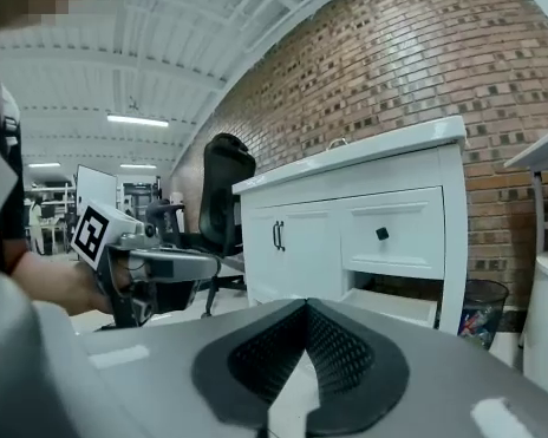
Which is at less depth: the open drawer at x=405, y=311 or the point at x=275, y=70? open drawer at x=405, y=311
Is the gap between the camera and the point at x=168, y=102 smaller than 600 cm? yes
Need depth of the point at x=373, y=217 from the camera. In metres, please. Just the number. 0.426
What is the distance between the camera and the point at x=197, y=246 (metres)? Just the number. 1.121
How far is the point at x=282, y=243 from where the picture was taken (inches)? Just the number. 29.7
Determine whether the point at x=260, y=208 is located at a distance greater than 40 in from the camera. no
